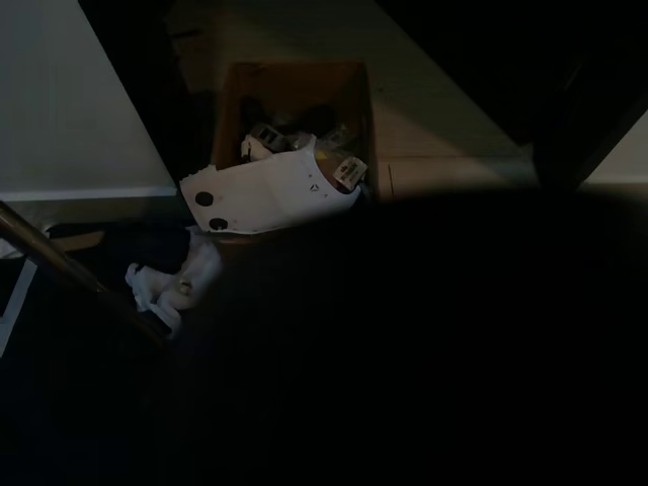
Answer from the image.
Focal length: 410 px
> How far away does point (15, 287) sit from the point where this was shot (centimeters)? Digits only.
62.1
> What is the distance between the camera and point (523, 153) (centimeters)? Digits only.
71.8
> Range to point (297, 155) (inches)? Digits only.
23.2
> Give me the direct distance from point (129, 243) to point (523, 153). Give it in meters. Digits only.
0.677
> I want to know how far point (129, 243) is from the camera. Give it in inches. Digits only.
24.5
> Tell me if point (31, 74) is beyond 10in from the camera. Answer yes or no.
Yes.
